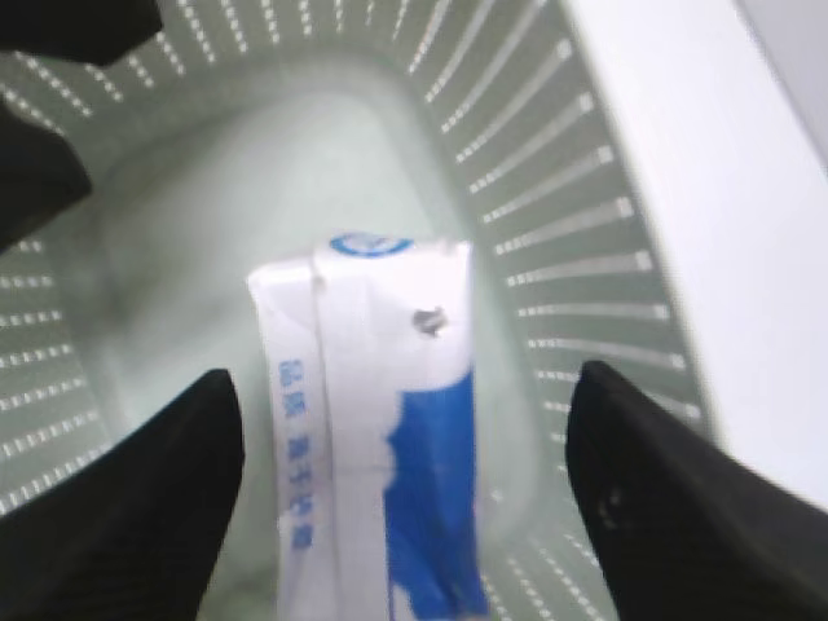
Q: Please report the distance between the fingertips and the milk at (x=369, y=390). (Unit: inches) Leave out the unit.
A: 0.5
